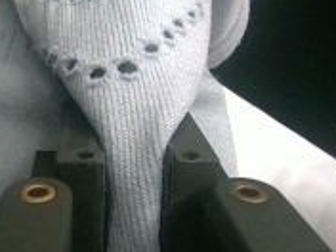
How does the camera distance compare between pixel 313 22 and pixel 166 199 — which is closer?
pixel 166 199

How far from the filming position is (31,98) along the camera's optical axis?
0.10 meters

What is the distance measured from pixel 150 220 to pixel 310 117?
0.83m

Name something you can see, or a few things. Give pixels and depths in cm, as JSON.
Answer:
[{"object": "pale blue knitted cloth", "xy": [96, 77], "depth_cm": 9.2}]

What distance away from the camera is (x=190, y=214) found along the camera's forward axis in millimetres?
85

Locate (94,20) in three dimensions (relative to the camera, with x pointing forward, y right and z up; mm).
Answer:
(95, -17, 25)

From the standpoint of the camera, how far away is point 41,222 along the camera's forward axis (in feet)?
0.21

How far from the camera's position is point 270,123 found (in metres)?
0.61

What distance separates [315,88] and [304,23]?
0.12 meters

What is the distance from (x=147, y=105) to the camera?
90 mm

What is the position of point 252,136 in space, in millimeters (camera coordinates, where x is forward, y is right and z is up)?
(566, 105, -13)

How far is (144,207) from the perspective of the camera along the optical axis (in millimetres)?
89

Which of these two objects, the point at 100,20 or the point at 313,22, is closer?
the point at 100,20

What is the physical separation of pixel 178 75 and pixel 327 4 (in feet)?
2.54

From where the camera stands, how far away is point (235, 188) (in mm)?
80

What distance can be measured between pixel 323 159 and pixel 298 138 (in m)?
0.04

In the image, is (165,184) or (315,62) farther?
(315,62)

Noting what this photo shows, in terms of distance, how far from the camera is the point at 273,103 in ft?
2.98
